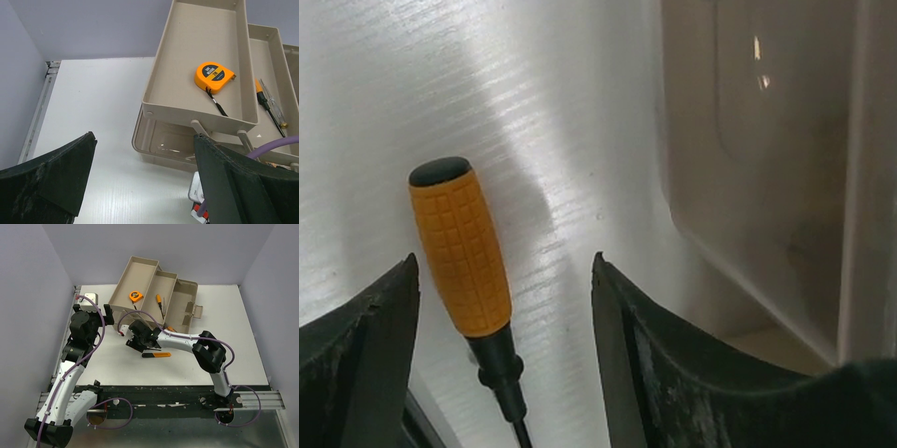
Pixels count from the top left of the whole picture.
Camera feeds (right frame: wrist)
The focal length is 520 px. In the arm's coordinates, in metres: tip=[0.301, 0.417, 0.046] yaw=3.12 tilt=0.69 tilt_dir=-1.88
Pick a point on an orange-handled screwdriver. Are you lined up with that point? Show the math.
Orange-handled screwdriver: pixel (459, 249)
Going straight down, the gripper lands at: (498, 261)
Error right in the image ≈ -0.012 m
Error up in the image ≈ 0.006 m
Image right, in the arm's axes = (cos(yaw), sin(yaw)) = (cos(3.12), sin(3.12)) = (-1.000, 0.022)
Image up, in the arm's axes = (-sin(yaw), cos(yaw)) = (-0.022, -1.000)
Move = error right * image right + error up * image up = -0.012 * (-1.000, 0.022) + 0.006 * (-0.022, -1.000) = (0.012, -0.006) m
Goal = tip + move = (0.301, 0.417) + (0.012, -0.006) = (0.313, 0.411) m
Length of the move = sqrt(0.012^2 + (-0.006)^2) = 0.013 m
Lined up (within 0.02 m)? 0.013 < 0.02, so yes
